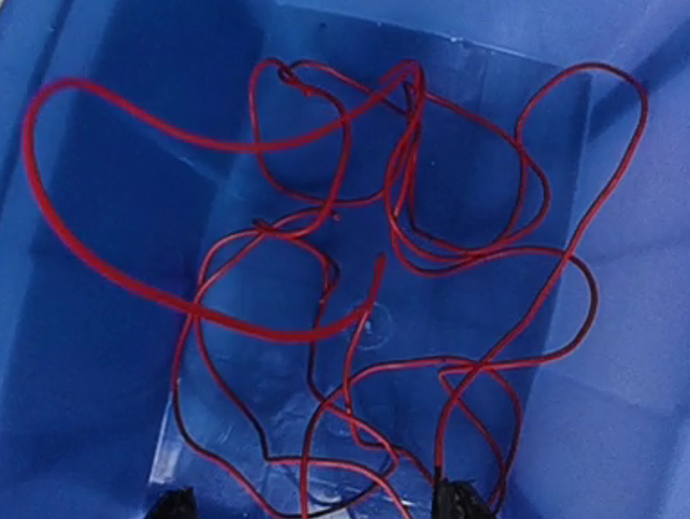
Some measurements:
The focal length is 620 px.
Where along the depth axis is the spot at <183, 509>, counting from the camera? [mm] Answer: 94 mm.
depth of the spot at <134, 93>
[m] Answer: 0.138 m.
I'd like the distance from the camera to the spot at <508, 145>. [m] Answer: 0.217 m.
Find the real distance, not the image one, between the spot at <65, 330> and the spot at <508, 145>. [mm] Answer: 160 mm.
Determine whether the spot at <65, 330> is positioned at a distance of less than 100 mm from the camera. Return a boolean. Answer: False
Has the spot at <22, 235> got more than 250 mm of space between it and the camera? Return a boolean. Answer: False
